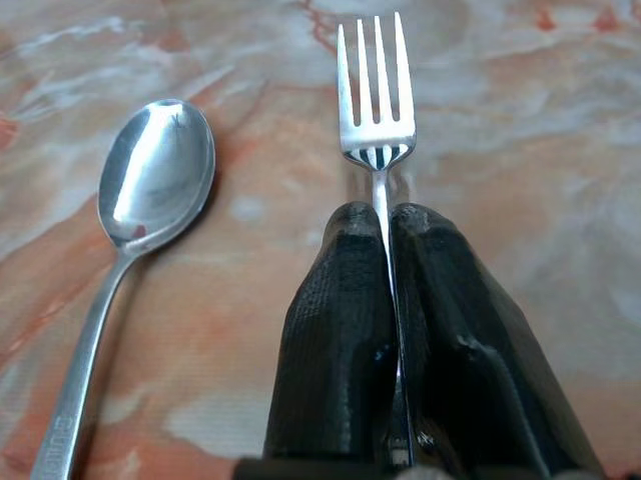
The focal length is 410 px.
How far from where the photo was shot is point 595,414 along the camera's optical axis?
0.278 ft

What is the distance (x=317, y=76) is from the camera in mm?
177

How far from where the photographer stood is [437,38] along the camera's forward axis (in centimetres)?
18.3

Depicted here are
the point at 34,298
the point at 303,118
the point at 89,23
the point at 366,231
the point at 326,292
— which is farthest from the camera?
the point at 89,23

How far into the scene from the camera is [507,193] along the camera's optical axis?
0.123 m

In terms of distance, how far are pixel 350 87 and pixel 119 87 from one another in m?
0.122

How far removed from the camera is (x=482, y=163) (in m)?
0.131

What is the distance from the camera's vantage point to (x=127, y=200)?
0.127 metres

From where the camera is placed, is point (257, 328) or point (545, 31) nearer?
point (257, 328)

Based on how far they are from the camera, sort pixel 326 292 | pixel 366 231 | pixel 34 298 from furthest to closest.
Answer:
1. pixel 34 298
2. pixel 366 231
3. pixel 326 292

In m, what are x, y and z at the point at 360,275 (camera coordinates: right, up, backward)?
(0.007, -0.007, -0.070)

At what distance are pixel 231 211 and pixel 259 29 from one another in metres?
0.129

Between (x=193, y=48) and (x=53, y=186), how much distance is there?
0.102 metres

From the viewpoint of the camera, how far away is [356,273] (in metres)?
0.070

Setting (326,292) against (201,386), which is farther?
(201,386)

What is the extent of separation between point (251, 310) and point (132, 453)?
42 mm

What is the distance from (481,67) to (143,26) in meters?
0.191

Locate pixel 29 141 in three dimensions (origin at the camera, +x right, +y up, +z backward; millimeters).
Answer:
(-127, 41, -178)

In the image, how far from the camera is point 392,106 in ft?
0.456

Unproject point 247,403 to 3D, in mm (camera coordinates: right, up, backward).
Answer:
(-17, -40, -95)

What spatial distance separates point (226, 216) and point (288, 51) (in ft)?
0.343

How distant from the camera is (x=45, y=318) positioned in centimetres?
11.8
